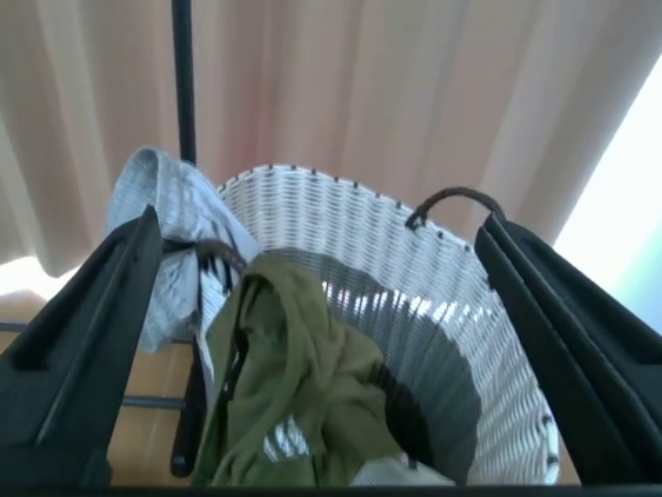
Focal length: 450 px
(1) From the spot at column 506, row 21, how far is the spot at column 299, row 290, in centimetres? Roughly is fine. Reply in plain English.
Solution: The direct distance between the spot at column 506, row 21 and the spot at column 299, row 290 works out to 69 centimetres.
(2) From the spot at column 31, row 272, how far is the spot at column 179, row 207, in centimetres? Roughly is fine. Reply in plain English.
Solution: The direct distance between the spot at column 31, row 272 and the spot at column 179, row 207 works out to 87 centimetres.
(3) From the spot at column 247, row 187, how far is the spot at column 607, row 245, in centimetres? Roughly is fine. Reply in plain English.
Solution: The direct distance between the spot at column 247, row 187 and the spot at column 607, row 245 works out to 74 centimetres.
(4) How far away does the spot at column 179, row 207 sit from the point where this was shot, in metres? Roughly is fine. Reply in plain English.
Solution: From the viewpoint of this photo, the spot at column 179, row 207 is 0.38 metres away.
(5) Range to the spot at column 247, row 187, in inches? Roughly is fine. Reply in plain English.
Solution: The spot at column 247, row 187 has a depth from the camera of 26 inches.
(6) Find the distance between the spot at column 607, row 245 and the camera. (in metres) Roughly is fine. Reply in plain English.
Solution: Measured from the camera, the spot at column 607, row 245 is 0.95 metres away.
